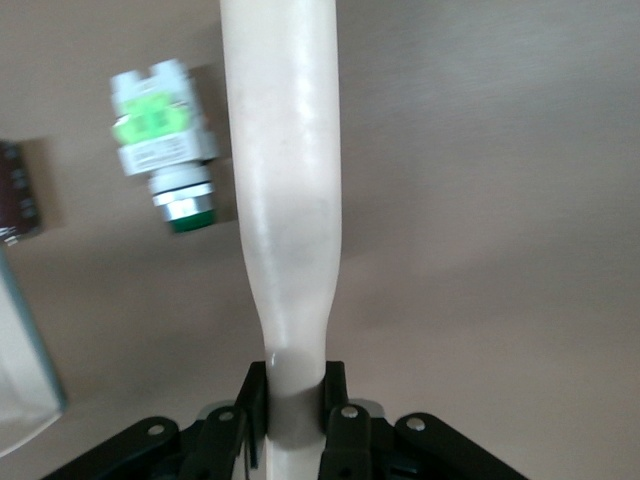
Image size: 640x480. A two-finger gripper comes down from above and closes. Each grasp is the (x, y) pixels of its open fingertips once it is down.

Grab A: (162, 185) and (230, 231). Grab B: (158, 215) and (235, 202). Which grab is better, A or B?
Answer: B

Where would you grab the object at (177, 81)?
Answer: [[162, 59], [188, 237]]

